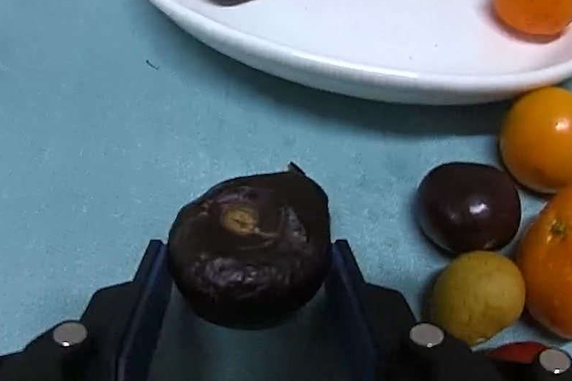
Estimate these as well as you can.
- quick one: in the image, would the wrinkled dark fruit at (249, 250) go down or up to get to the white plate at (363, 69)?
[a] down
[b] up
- b
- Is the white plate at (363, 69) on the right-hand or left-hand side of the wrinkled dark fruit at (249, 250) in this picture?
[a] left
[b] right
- b
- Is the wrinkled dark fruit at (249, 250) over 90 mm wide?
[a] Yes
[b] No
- b
